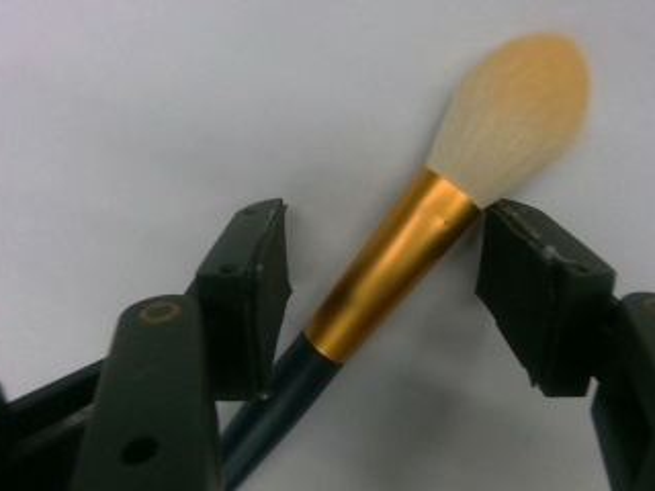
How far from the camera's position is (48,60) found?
10.7 cm

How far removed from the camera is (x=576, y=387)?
0.072m

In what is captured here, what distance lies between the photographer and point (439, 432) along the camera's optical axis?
116mm

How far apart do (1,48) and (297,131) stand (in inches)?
2.80

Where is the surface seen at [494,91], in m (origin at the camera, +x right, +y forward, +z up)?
(0.031, 0.080, 0.029)

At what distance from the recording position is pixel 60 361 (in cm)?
11.9

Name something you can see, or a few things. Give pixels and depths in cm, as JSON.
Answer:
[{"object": "brush", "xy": [402, 258], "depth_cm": 8.9}]

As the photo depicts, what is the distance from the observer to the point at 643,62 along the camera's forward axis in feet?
0.321

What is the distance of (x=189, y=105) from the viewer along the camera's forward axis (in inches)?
4.17

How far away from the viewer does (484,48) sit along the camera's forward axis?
0.327ft

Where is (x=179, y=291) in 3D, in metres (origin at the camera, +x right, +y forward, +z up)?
(-0.037, 0.114, -0.012)

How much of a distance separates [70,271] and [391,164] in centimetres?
8.4

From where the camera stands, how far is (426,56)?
10.1cm

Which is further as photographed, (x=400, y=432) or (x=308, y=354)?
(x=400, y=432)

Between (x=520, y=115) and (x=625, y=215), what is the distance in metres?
0.048

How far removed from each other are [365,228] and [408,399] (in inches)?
1.84
